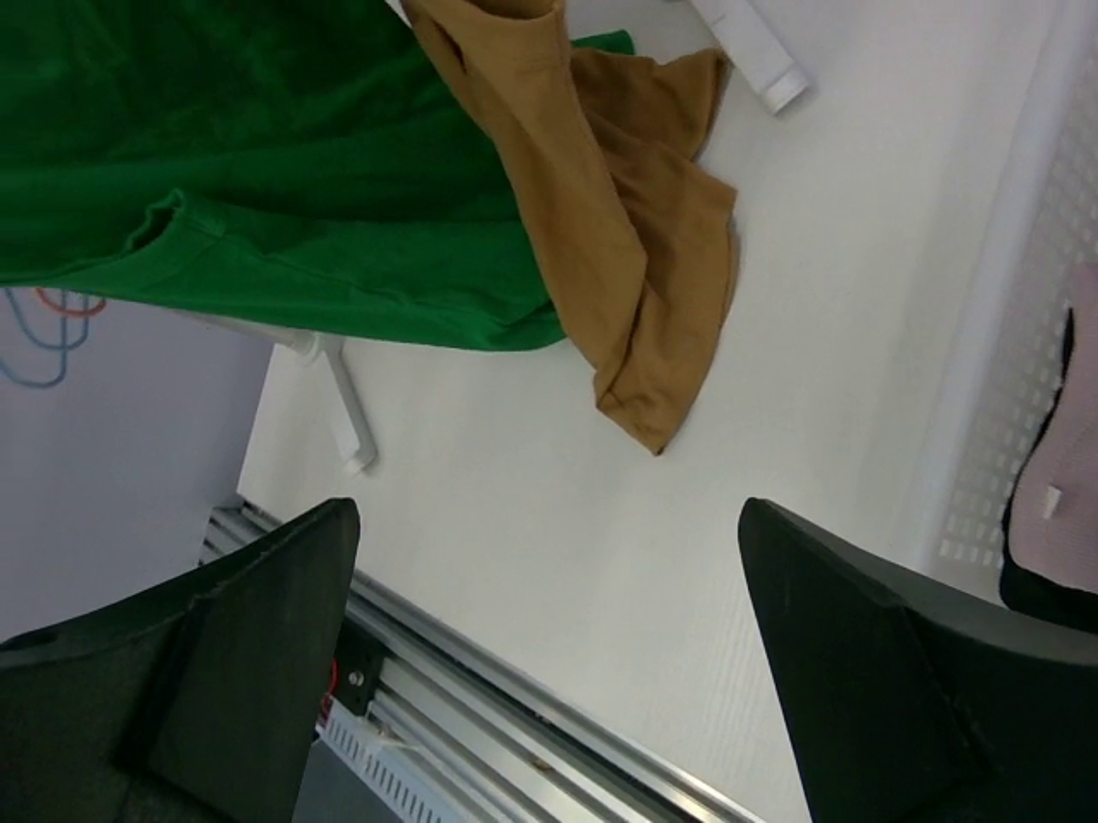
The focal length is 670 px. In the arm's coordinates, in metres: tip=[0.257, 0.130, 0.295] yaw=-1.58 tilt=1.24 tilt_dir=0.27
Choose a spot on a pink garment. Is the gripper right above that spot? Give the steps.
Pink garment: pixel (1054, 513)
Where the gripper would land: (885, 560)
Error right in the image ≈ 0.083 m
Error up in the image ≈ 0.008 m
Image right, in the arm's axes = (cos(yaw), sin(yaw)) = (cos(-1.58), sin(-1.58)) = (-0.009, -1.000)
Image up, in the arm's axes = (-sin(yaw), cos(yaw)) = (1.000, -0.009)
Move = error right · image right + error up · image up = 0.083 · (-0.009, -1.000) + 0.008 · (1.000, -0.009) = (0.007, -0.083) m
New position = tip + move = (0.257, 0.130) + (0.007, -0.083) = (0.264, 0.047) m
Distance to move = √(0.007² + (-0.083)²) = 0.083 m
Lined up (within 0.02 m)? 0.083 ≥ 0.02, so no
